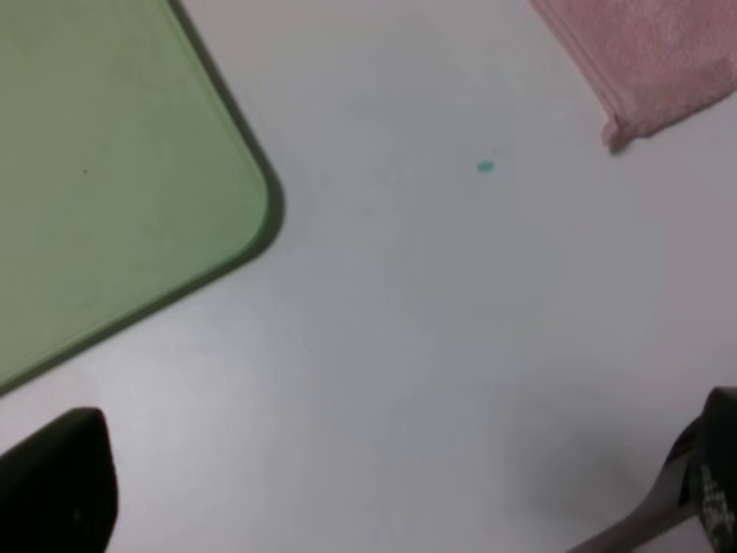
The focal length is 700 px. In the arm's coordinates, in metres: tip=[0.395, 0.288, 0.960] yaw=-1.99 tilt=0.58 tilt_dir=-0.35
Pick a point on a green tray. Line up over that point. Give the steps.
Green tray: pixel (139, 189)
Spot straight below the gripper: (403, 419)
Offset right in the picture ≈ -0.131 m
Offset up in the picture ≈ 0.117 m
Picture right, in the arm's axes = (cos(yaw), sin(yaw)) = (cos(-1.99), sin(-1.99)) = (-0.407, -0.913)
Picture up, in the arm's axes = (-sin(yaw), cos(yaw)) = (0.913, -0.407)
Move = offset right * picture right + offset up * picture up = -0.131 * (-0.407, -0.913) + 0.117 * (0.913, -0.407) = (0.160, 0.072) m
New position = tip + move = (0.395, 0.288) + (0.160, 0.072) = (0.555, 0.360) m
Length of the move = sqrt(0.160^2 + 0.072^2) = 0.175 m
Already lined up (within 0.02 m)? 0.175 >= 0.02, so no
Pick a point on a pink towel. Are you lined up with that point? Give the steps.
Pink towel: pixel (656, 58)
Spot straight below the gripper: (403, 419)
Offset right in the picture ≈ 0.131 m
Offset up in the picture ≈ 0.178 m
Picture right, in the arm's axes = (cos(yaw), sin(yaw)) = (cos(-1.99), sin(-1.99)) = (-0.407, -0.913)
Picture up, in the arm's axes = (-sin(yaw), cos(yaw)) = (0.913, -0.407)
Move = offset right * picture right + offset up * picture up = 0.131 * (-0.407, -0.913) + 0.178 * (0.913, -0.407) = (0.109, -0.192) m
New position = tip + move = (0.395, 0.288) + (0.109, -0.192) = (0.504, 0.096) m
Length of the move = sqrt(0.109^2 + (-0.192)^2) = 0.221 m
Lined up (within 0.02 m)? 0.221 >= 0.02, so no
